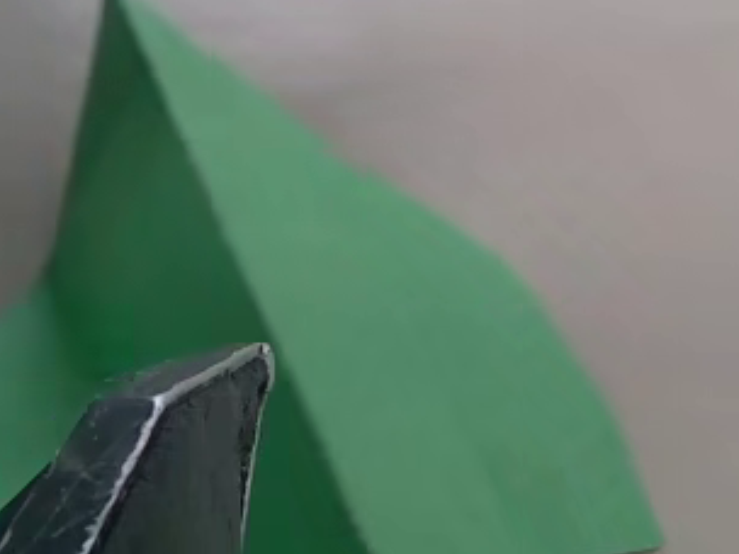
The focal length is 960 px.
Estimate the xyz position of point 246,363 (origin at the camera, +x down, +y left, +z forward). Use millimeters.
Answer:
(9, 12, 102)

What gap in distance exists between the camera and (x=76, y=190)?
0.19m

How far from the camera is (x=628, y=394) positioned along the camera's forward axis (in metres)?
0.20

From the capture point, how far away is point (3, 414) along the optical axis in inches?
7.20

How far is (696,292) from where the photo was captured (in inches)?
8.43

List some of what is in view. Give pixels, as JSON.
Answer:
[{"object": "tent", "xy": [353, 336]}]

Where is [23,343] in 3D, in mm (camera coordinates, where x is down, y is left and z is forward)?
(13, 65, 194)

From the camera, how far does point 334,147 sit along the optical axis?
233 millimetres

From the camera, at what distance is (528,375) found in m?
0.19

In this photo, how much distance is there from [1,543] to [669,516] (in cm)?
14.1

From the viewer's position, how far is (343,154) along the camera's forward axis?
9.11 inches

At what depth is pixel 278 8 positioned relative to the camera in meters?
0.27
